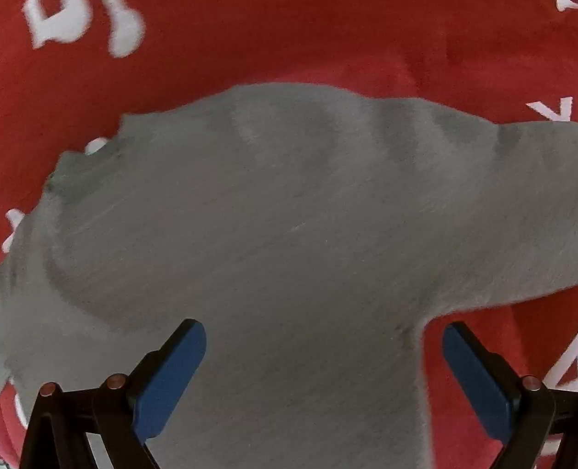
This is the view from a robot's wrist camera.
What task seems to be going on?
Handling or folding a garment
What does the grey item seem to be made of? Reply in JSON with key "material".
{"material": "fabric"}
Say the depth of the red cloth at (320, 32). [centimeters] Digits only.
17.1
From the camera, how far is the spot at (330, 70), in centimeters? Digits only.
19.4
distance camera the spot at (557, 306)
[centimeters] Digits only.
12.4
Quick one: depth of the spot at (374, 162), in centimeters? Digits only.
16.0
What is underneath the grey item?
A red surface with white markings
